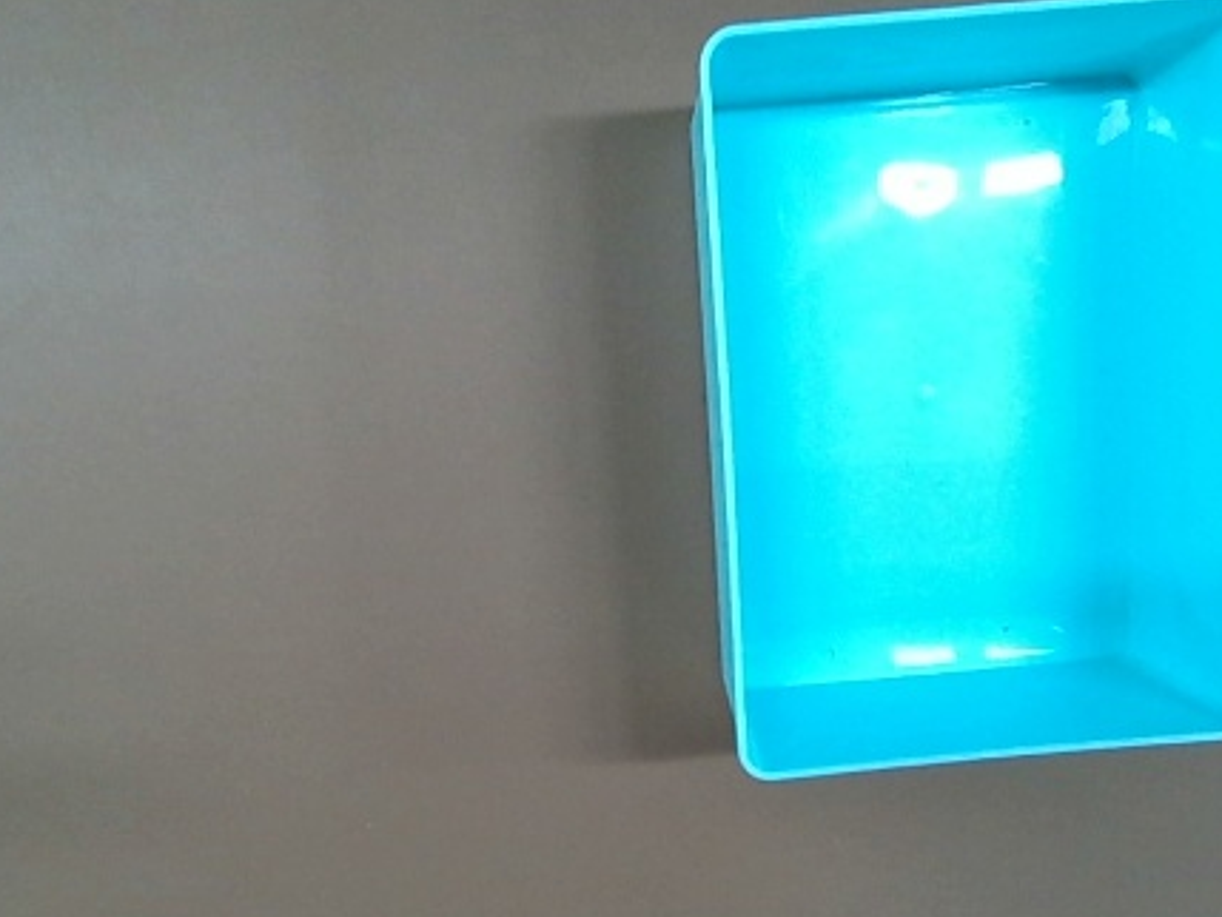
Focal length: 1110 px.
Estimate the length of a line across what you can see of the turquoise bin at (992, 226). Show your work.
Real size ≈ 32.2 cm
Opposite edges: (988, 7), (1031, 752)
Apparent size = √((1031 - 988)² + (752 - 7)²) = 746 px
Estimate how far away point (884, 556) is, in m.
0.58
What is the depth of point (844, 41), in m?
0.46
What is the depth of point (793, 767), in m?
0.50
